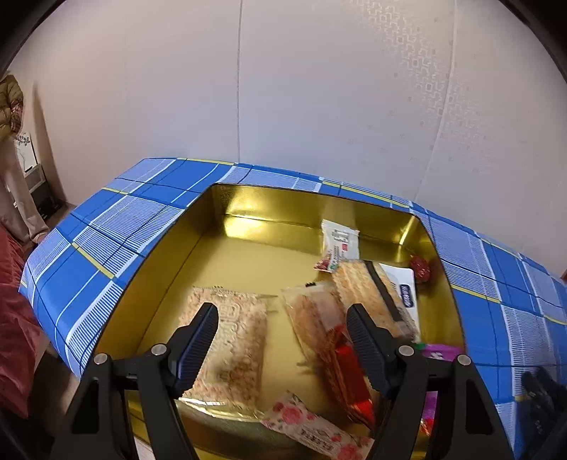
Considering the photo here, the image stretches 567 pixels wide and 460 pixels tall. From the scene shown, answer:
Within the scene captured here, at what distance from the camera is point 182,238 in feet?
0.76

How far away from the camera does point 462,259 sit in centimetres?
26.6

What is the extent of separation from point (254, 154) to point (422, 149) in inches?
13.71

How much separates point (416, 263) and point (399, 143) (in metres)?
0.25

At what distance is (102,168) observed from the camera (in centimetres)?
63.4

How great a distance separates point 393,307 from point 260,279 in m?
0.14

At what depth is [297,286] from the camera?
0.718 feet

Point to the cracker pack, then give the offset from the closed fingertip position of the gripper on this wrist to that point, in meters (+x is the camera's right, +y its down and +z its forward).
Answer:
(372,293), offset (0.076, 0.005, 0.038)

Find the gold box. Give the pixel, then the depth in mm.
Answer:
[170, 247], 213 mm

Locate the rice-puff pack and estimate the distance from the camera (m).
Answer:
[233, 340], 0.155 m

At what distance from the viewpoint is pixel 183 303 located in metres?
0.20

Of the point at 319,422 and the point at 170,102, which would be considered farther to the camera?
the point at 170,102

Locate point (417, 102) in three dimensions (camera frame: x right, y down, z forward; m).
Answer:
(0.238, -0.253, 0.267)

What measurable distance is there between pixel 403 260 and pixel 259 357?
0.705ft

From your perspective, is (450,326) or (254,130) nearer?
(450,326)

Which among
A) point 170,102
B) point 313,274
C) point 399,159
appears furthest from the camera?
point 170,102

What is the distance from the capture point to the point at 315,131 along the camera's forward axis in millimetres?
373

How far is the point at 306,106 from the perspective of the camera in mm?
346

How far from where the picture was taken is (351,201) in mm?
258

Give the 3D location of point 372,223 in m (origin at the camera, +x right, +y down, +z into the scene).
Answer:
(0.119, -0.029, 0.269)
